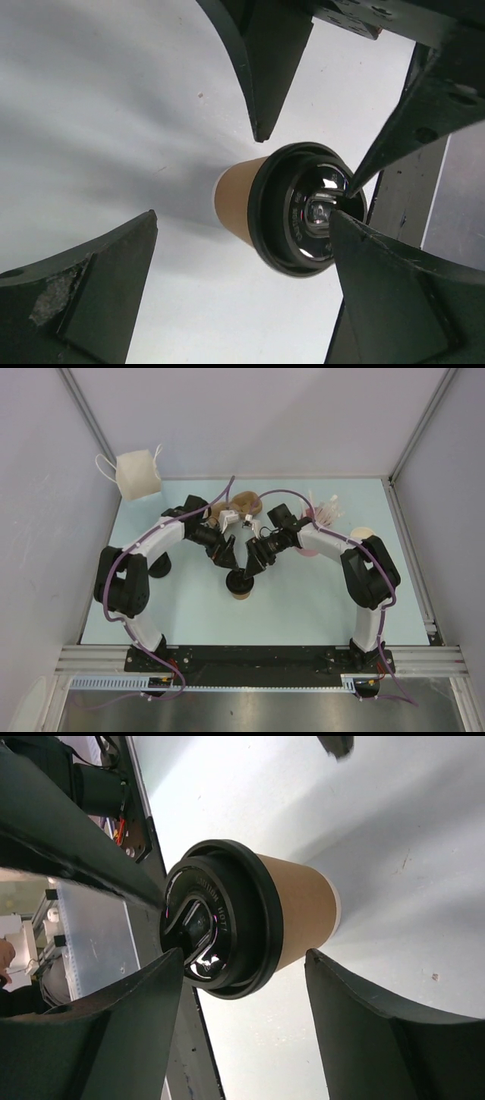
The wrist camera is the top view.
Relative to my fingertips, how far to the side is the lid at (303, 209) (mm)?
37 mm to the right.
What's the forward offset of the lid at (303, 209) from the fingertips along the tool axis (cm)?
Around 2.1 cm.
